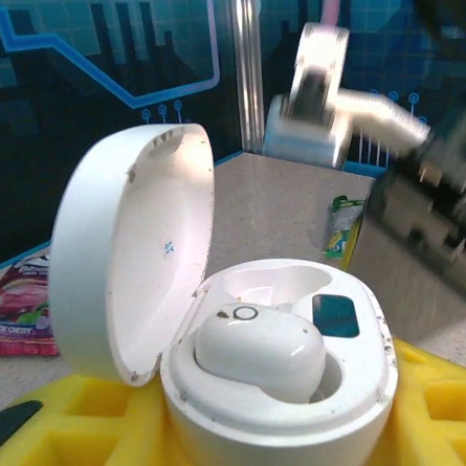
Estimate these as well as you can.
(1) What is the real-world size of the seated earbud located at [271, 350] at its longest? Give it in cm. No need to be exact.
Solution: 2 cm
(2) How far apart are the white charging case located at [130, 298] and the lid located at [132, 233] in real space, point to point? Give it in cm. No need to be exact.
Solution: 1 cm
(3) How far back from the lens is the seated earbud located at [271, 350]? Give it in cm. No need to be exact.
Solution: 6 cm
